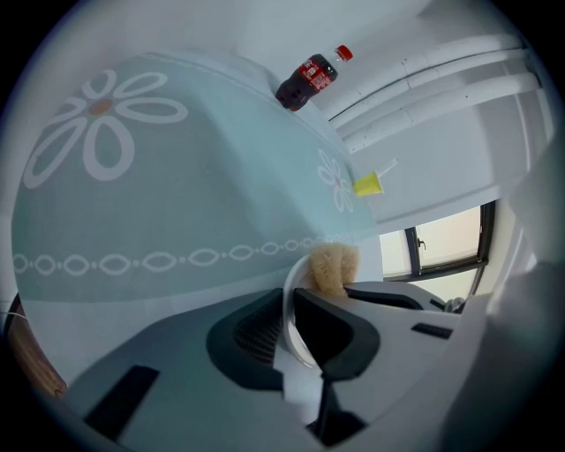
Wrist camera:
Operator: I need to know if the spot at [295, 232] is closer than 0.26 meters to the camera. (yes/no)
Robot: yes
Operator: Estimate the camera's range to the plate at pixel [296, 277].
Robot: 0.117 meters
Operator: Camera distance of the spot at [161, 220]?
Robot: 0.064 meters
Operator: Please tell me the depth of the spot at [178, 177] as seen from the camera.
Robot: 0.075 meters
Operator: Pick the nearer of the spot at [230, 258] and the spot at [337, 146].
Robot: the spot at [230, 258]
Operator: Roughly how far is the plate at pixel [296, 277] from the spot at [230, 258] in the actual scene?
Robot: 0.061 meters
